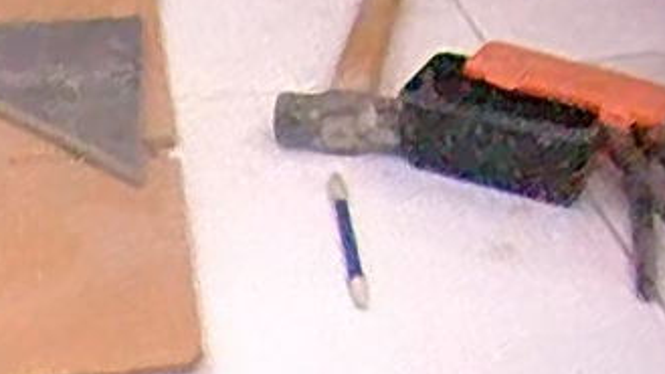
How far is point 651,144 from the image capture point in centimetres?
78.3

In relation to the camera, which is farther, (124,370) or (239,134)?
(239,134)

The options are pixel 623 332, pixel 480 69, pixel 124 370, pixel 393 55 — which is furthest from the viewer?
pixel 393 55

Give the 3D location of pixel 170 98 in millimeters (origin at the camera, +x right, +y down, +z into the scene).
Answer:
(-128, -71, 907)

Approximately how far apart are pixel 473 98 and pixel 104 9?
0.343 meters

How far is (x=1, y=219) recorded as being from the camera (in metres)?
0.780

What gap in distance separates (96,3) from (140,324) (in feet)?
1.352

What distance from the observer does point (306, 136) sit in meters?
0.859

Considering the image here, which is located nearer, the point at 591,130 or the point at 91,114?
the point at 591,130

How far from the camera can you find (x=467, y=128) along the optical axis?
865 mm

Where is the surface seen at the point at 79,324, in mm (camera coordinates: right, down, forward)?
(-154, 84, 692)

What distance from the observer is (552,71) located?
0.798 metres

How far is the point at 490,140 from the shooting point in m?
0.858

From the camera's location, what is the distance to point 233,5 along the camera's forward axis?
1.028 meters

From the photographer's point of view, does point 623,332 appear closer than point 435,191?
Yes

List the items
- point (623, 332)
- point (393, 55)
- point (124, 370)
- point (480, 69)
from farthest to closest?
1. point (393, 55)
2. point (480, 69)
3. point (623, 332)
4. point (124, 370)

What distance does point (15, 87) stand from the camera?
0.923m

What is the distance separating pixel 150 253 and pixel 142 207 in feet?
0.201

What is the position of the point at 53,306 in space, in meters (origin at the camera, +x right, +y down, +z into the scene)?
(-0.174, 0.074, 0.704)

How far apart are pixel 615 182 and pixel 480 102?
0.390 feet

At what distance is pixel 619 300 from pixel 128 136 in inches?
14.78

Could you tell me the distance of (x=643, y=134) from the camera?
2.564 feet
